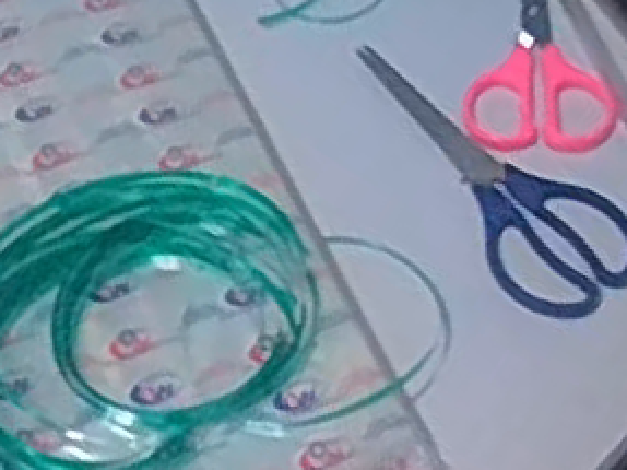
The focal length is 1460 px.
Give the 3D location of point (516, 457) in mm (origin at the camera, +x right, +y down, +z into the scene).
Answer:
(80, 87, 569)

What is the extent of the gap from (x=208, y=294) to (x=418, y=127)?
136mm

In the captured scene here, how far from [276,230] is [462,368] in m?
0.095

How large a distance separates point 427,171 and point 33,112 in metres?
0.178

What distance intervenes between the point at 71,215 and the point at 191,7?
0.138m

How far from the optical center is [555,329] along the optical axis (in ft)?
1.969

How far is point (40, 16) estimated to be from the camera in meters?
0.692

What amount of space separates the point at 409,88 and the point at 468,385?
16.0 cm

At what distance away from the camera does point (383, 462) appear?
0.553 metres

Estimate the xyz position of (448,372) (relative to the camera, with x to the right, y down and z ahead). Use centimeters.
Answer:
(5.5, 5.6, 59.1)

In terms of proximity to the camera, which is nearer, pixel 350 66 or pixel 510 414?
pixel 510 414

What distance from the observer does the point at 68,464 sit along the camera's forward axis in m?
0.549

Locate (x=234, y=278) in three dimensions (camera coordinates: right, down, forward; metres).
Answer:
(-0.032, 0.018, 0.595)

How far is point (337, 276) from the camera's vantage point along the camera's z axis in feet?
1.973

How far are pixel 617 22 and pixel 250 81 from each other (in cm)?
17.7

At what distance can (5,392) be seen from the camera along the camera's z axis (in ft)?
1.862

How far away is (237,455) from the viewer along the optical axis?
553 millimetres

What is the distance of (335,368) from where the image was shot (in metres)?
0.574

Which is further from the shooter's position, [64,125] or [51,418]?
[64,125]

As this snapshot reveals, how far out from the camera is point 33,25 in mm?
691
